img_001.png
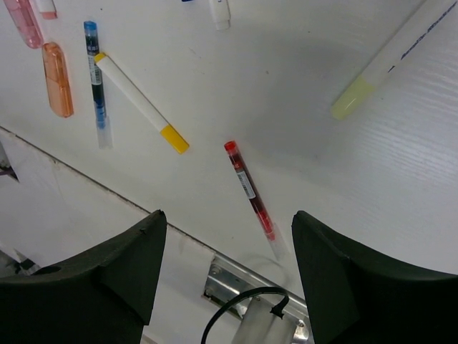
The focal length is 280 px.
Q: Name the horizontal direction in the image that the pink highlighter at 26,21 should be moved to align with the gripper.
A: right
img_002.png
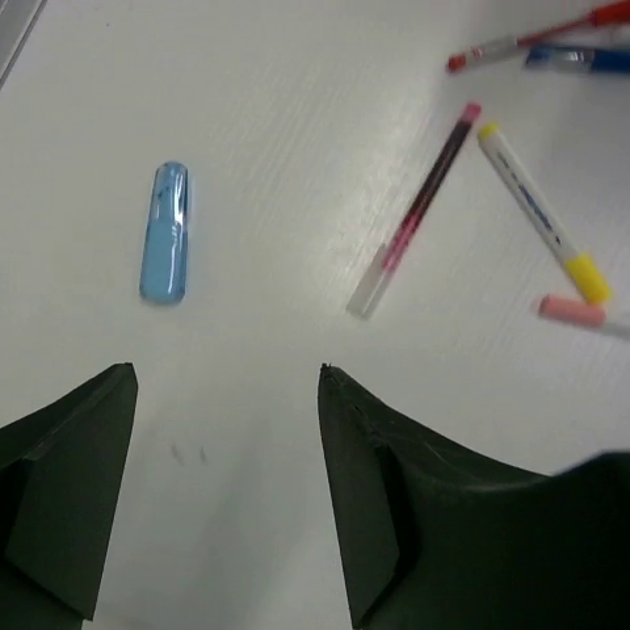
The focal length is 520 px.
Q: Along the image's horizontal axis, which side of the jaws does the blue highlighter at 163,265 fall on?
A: left
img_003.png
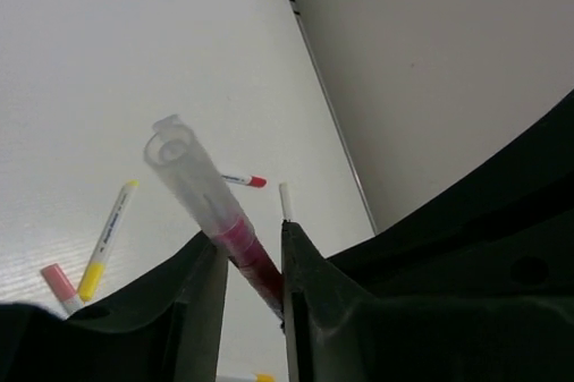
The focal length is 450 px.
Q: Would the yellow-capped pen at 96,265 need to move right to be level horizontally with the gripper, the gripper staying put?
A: Yes.
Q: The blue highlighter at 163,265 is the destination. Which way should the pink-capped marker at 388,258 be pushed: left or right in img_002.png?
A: left
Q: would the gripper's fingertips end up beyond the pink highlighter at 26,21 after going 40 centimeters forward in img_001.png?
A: Yes.
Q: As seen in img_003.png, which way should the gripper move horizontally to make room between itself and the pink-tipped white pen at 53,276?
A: right
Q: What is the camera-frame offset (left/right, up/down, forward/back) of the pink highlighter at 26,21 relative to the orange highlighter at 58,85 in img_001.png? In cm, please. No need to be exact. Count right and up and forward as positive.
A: [-1, 6, -3]
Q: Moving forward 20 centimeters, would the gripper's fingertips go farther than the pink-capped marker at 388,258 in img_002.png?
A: Yes.
